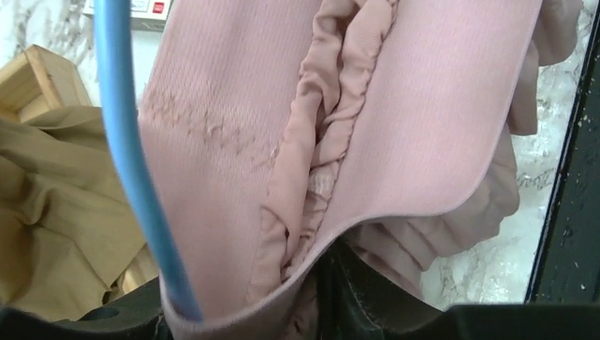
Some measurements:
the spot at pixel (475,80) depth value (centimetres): 10.7
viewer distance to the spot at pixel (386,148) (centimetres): 11.6
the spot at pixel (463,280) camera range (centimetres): 34.6
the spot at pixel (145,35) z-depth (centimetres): 46.8
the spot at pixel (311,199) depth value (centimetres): 12.5
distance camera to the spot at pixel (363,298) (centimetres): 8.2
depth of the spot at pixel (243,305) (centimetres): 10.7
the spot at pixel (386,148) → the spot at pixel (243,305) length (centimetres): 5.9
